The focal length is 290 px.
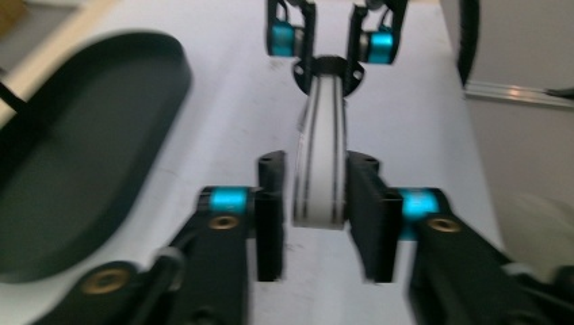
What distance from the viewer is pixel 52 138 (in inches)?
12.30

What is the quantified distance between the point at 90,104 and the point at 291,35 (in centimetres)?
30.9

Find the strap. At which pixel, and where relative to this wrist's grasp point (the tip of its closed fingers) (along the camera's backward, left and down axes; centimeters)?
[320, 168], offset (2.1, -0.1, -0.6)

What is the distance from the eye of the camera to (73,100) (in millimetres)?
344

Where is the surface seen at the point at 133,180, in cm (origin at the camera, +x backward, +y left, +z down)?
(-25.4, 13.4, 1.6)

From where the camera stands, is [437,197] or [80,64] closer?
[437,197]

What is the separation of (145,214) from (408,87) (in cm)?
29.7

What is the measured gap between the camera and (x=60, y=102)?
337 millimetres

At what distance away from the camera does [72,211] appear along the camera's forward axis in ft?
0.858

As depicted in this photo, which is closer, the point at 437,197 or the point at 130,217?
the point at 437,197

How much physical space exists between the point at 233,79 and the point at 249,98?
0.132 ft

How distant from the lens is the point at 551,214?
1.099ft

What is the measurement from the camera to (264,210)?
0.079 meters

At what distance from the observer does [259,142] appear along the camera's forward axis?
294 mm

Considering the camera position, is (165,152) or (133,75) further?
(133,75)

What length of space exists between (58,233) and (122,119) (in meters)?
0.131

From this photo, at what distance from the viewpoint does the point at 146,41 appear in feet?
1.219

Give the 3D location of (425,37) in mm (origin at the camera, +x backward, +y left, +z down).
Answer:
(-374, -177, -161)
